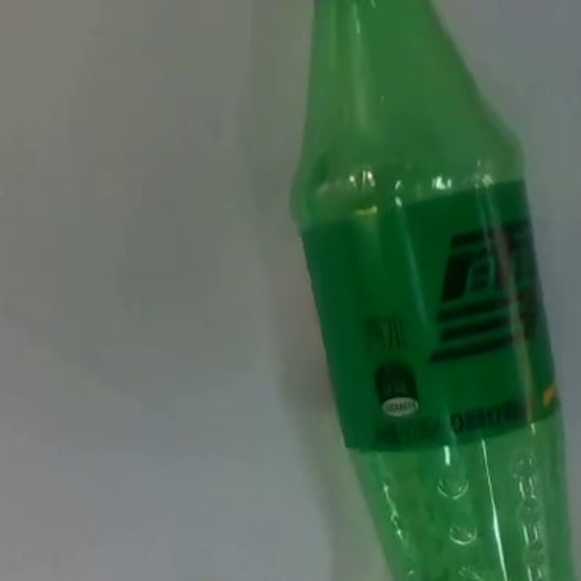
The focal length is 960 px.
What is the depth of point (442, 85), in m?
0.244
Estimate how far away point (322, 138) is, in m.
0.251
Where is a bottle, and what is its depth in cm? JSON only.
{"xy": [410, 195], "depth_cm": 23.3}
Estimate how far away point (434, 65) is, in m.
0.245
